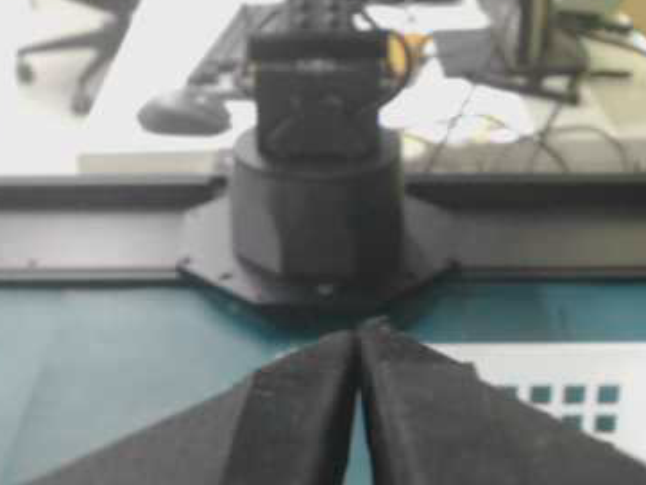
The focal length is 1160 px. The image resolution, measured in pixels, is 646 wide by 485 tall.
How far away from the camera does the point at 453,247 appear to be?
0.813 m

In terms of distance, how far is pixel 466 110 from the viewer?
1172 millimetres

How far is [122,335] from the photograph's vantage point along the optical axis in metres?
0.735

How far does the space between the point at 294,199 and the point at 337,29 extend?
11.2cm

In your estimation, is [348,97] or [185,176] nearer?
[348,97]

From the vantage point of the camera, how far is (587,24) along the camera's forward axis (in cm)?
140.0

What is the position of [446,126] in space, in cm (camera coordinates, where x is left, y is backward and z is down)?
(-12.0, -114.3, -11.3)

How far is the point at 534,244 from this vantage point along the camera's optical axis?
85.7 centimetres

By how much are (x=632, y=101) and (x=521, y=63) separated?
0.460ft

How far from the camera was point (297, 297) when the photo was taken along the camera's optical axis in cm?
75.2

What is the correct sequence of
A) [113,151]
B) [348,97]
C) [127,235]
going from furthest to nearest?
[113,151]
[127,235]
[348,97]

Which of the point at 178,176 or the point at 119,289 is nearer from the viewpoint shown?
the point at 119,289

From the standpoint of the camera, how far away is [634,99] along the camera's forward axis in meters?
1.203

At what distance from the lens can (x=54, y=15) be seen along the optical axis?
10.594 ft

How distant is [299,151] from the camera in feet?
2.520

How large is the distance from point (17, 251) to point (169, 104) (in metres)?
0.370

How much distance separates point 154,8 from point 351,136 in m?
0.809

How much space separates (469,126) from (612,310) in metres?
0.407

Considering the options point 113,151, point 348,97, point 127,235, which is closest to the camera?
point 348,97

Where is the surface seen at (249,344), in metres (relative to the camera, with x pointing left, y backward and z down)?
(0.046, -0.728, 0.064)

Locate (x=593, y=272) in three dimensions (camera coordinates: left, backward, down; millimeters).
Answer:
(-189, -815, 21)

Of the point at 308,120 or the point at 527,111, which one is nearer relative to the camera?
the point at 308,120

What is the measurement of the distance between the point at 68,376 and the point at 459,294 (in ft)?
0.876
